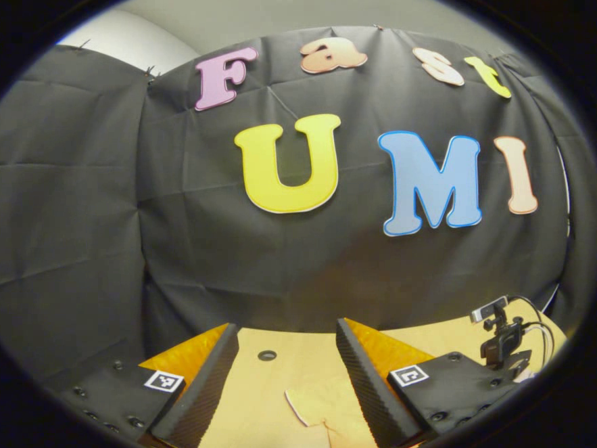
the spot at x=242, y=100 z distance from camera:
61 centimeters
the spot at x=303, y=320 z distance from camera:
63 centimeters
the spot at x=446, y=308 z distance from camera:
56 centimeters
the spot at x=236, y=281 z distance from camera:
65 centimeters
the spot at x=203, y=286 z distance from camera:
68 centimeters
